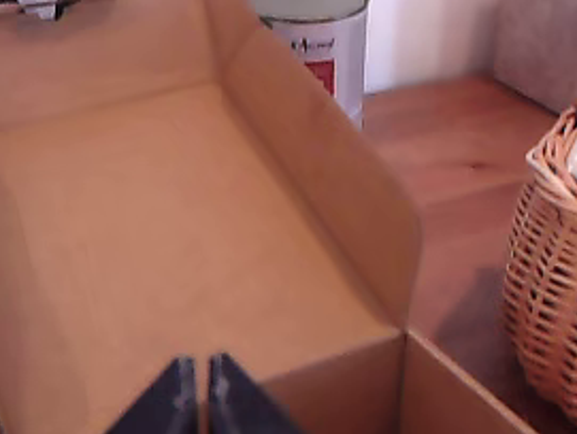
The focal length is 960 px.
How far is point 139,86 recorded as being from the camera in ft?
1.833

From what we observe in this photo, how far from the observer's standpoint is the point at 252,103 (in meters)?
0.538

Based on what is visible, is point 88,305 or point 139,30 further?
point 139,30

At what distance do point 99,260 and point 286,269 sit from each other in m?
0.093

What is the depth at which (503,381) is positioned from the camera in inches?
21.09

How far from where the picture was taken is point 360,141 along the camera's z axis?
1.514 feet

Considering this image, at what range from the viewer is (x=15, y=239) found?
1.520 ft

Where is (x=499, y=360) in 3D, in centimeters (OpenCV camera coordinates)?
(11.4, 7.8, 55.1)

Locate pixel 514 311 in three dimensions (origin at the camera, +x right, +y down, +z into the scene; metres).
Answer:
(0.115, 0.049, 0.520)

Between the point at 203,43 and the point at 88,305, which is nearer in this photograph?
the point at 88,305

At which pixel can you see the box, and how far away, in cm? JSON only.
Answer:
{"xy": [135, 232], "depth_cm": 48.0}

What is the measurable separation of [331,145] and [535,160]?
10.3cm

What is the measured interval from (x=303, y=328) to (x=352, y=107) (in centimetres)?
34.6

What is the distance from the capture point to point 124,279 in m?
0.459

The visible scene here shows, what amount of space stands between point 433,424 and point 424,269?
0.585 ft

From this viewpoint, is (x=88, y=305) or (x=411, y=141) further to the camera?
(x=411, y=141)

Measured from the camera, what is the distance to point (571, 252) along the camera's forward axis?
47.0 centimetres

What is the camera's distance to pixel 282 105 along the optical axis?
514 mm
